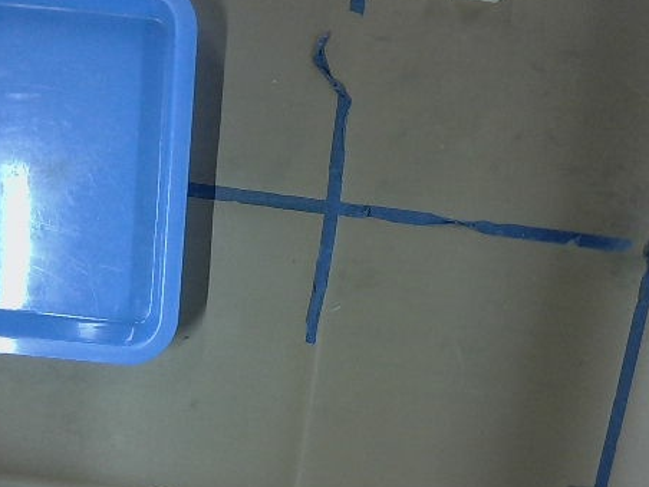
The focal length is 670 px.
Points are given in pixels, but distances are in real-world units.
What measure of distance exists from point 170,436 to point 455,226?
0.27 m

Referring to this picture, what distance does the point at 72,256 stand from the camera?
1.577 ft

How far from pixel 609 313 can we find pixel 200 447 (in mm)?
322

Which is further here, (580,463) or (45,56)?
(580,463)

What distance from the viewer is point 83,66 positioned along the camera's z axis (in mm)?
463

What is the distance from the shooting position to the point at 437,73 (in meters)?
0.47

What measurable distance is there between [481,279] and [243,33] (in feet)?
0.80

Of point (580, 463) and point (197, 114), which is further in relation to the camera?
point (580, 463)

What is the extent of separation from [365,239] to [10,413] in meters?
0.30

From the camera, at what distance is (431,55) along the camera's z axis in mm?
467

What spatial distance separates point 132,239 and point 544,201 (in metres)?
0.30

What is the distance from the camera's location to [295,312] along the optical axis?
0.49 metres

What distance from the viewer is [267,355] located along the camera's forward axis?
0.49 meters

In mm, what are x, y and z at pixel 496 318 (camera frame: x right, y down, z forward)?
(126, 55, 494)

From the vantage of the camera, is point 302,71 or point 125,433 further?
point 125,433

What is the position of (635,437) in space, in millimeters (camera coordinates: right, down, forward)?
(237, 148, 510)

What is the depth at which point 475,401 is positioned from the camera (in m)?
0.50

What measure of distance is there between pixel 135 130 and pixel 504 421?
0.35m

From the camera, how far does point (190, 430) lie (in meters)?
0.50

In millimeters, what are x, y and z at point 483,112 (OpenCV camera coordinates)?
(111, -91, 474)

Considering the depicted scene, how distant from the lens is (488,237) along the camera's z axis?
48.6cm
